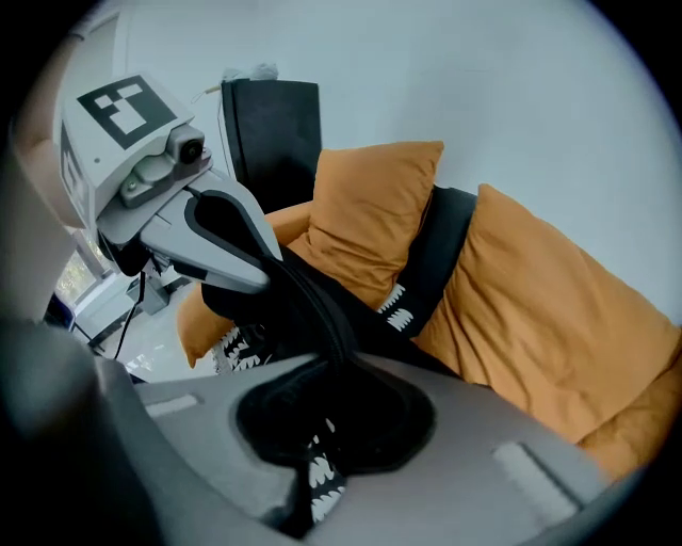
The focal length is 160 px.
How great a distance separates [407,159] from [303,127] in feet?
1.850

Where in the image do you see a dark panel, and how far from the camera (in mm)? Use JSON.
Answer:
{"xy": [274, 133], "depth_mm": 508}

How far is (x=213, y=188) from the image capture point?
10.1 centimetres

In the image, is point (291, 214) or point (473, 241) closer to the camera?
point (473, 241)

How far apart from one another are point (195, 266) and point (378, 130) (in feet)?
1.948

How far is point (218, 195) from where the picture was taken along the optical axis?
0.103 metres

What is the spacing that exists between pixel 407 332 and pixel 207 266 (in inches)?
16.11

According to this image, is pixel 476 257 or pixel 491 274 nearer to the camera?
pixel 491 274

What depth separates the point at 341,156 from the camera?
41.7 cm

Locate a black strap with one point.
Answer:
(308, 305)

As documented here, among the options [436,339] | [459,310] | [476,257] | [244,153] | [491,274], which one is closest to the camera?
[491,274]

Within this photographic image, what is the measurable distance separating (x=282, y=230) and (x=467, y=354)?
0.610 metres

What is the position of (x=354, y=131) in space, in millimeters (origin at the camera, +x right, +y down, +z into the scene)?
(43, -512, 481)

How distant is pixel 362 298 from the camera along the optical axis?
1.268 feet

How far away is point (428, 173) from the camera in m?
0.297

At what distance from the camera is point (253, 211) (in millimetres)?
129

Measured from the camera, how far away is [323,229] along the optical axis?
46.2 cm

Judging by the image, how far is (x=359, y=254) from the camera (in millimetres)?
390

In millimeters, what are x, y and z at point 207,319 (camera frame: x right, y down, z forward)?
(-325, 116, 311)
